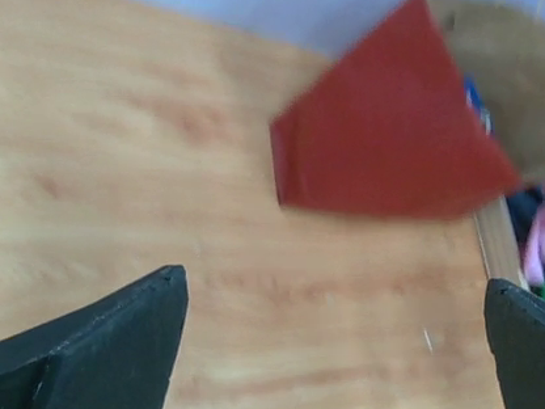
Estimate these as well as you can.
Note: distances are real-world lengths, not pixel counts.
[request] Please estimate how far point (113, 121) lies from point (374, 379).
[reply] About 39.9 centimetres apart.
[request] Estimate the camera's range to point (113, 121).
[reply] 54.1 centimetres or so.
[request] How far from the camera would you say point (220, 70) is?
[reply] 63.3 centimetres from the camera.
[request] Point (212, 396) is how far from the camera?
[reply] Depth: 48.6 centimetres.
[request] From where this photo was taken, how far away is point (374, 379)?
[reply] The camera is 57.7 centimetres from point (374, 379).
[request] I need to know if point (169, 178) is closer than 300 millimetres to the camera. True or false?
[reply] false
